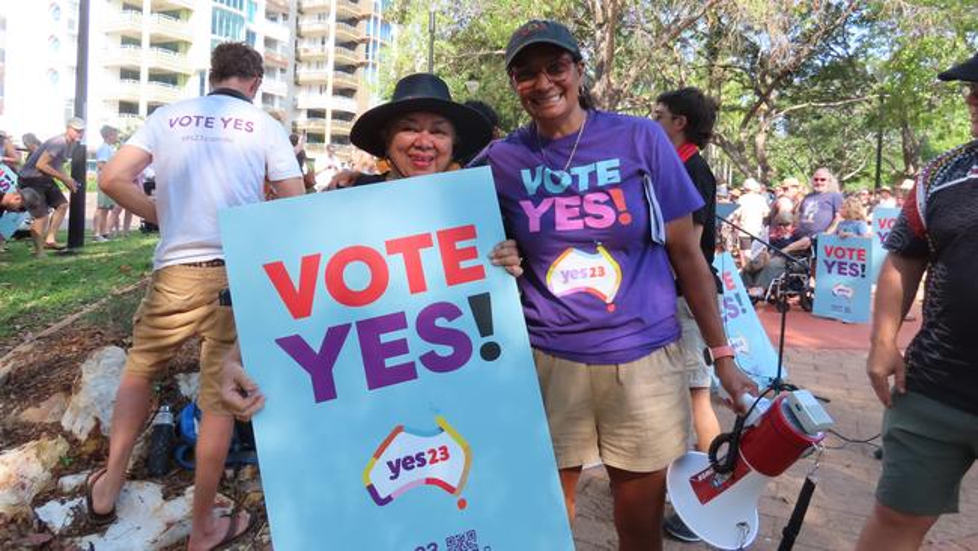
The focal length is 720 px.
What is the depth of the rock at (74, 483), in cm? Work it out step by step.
Opposite edges: (57, 482), (91, 474)
Real size ≈ 15.4 cm
Apparent size = √((91 - 57)² + (482 - 474)²) = 35 px
Depth = focal length × real size / apparent size = 720 × 15.4 / 35 = 316.8 cm
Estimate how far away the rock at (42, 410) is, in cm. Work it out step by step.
Opposite edges: (20, 421), (69, 396)
Real size ≈ 27.4 cm
Apparent size = √((69 - 20)² + (421 - 396)²) = 55 px
Depth = focal length × real size / apparent size = 720 × 27.4 / 55 = 358.7 cm
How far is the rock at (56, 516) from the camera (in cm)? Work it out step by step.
Opposite edges: (40, 521), (85, 499)
Real size ≈ 20.7 cm
Apparent size = √((85 - 40)² + (521 - 499)²) = 50 px
Depth = focal length × real size / apparent size = 720 × 20.7 / 50 = 298.1 cm
